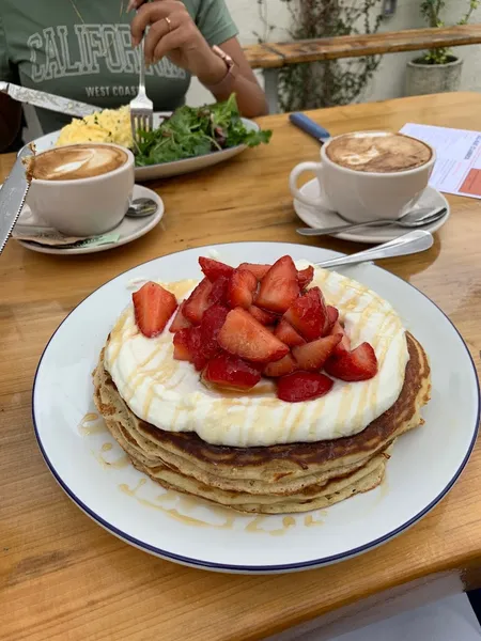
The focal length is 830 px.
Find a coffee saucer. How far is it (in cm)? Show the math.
Pixel: (369, 231)
Endpoints: (297, 215), (448, 217)
Size in pixels = sqrt((448 - 297)**2 + (217 - 215)**2) = 151 px
True size ~ 14.2 cm
Depth = focal length * true size / size in pixels = 830 * 14.2 / 151 = 78.1 cm
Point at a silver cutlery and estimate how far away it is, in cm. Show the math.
Pixel: (401, 222)
Endpoints: (298, 233), (445, 213)
Size in pixels = sqrt((445 - 298)**2 + (233 - 213)**2) = 148 px
True size ~ 13.5 cm
Depth = focal length * true size / size in pixels = 830 * 13.5 / 148 = 75.7 cm
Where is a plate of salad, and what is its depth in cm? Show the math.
Pixel: (180, 139)
Endpoints: (36, 150), (269, 133)
Size in pixels = sqrt((269 - 36)**2 + (150 - 133)**2) = 234 px
True size ~ 25.0 cm
Depth = focal length * true size / size in pixels = 830 * 25.0 / 234 = 88.7 cm
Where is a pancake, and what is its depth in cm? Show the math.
Pixel: (266, 465)
Endpoints: (132, 458), (420, 423)
Size in pixels = sqrt((420 - 132)**2 + (458 - 423)**2) = 290 px
True size ~ 18.6 cm
Depth = focal length * true size / size in pixels = 830 * 18.6 / 290 = 53.2 cm
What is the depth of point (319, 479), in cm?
52.9
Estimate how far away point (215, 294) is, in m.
0.582
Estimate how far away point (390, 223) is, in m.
0.759
